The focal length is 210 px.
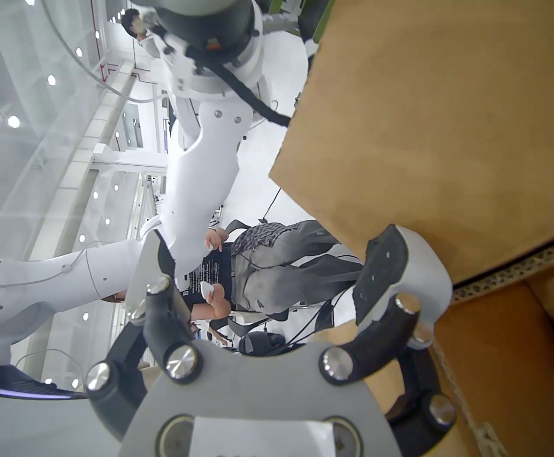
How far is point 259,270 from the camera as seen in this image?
0.965 m

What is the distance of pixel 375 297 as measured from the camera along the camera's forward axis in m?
0.080

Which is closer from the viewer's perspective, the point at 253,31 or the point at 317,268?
the point at 253,31

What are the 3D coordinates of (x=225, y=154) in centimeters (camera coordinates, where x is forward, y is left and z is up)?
(23.6, 5.0, 7.8)

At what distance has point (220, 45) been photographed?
0.418 ft

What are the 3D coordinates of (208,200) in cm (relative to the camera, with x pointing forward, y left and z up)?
(28.6, 8.4, 3.1)

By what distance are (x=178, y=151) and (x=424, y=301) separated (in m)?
0.260

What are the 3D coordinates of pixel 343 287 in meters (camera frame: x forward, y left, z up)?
(0.752, -0.275, -0.238)

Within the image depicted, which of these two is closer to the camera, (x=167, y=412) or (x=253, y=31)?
(x=167, y=412)

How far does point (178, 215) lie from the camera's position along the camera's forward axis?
0.983 feet

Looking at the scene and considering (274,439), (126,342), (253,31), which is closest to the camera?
(274,439)

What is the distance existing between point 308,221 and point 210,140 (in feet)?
2.240

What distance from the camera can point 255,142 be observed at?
2.830m

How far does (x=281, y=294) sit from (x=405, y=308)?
80.6 centimetres

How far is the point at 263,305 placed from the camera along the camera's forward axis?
898 mm

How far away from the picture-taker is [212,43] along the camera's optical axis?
125 mm

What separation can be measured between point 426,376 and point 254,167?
284.5cm

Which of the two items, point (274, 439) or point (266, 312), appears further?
point (266, 312)

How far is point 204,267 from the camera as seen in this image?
1020 mm

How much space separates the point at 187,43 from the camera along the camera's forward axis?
0.124 meters

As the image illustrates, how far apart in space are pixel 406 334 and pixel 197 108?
23.0 centimetres

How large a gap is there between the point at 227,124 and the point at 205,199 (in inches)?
4.49

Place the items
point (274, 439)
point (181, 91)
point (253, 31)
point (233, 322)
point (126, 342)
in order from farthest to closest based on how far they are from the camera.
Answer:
point (233, 322) → point (181, 91) → point (253, 31) → point (126, 342) → point (274, 439)
